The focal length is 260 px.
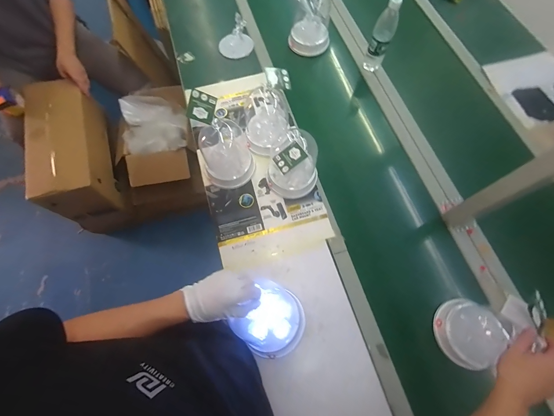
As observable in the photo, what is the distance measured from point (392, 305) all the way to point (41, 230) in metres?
1.86

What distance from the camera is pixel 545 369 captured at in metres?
0.41

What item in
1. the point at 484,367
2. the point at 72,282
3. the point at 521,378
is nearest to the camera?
the point at 521,378

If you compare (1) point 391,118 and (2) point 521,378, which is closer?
(2) point 521,378

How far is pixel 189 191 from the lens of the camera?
1383 millimetres

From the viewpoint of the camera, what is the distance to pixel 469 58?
0.96 m

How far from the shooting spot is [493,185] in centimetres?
57.5

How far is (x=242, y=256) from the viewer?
0.72m

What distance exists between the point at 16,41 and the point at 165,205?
3.005 feet

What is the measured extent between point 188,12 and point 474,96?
3.828ft

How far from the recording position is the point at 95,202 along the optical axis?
1.04 metres

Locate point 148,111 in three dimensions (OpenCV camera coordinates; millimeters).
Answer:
(-604, -453, 1223)

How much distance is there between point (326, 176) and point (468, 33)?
0.91 m

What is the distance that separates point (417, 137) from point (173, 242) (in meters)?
1.30

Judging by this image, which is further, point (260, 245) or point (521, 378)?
point (260, 245)

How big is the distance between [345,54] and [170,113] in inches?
32.80

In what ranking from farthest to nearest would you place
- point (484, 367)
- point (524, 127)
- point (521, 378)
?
point (524, 127), point (484, 367), point (521, 378)

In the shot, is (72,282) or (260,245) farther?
(72,282)

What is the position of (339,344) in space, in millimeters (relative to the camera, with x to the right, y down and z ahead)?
(156, 340, 651)

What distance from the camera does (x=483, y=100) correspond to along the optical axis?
0.93m

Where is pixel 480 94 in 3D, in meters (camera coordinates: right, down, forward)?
(0.730, -0.406, 0.937)

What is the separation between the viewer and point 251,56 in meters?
1.06

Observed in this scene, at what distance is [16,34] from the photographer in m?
1.10
